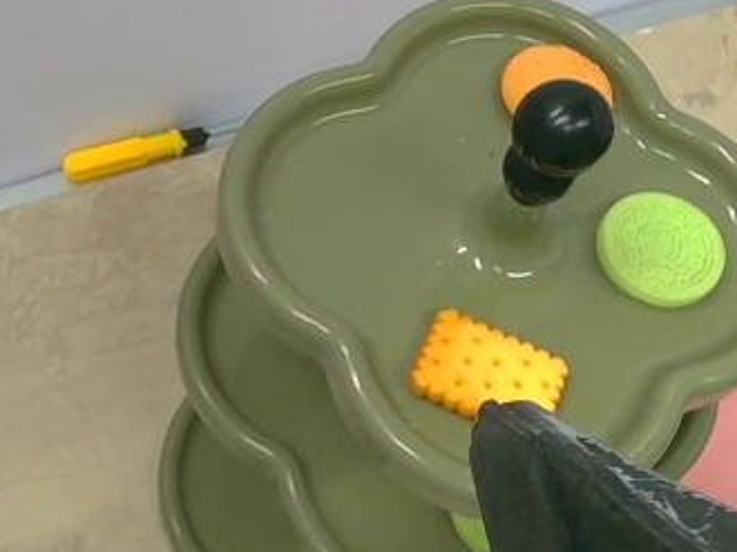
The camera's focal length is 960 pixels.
**Question:** If the green round pastry located at [659, 242] is dragged toward the orange biscuit located at [476, 365], which side of the green round pastry located at [659, 242] leads, right or left?
1: left 2: right
**Answer:** 1

**Question:** Is it wrong to say the orange biscuit located at [476, 365] isn't to the left of the green round pastry located at [659, 242]?
1: yes 2: no
**Answer:** 1

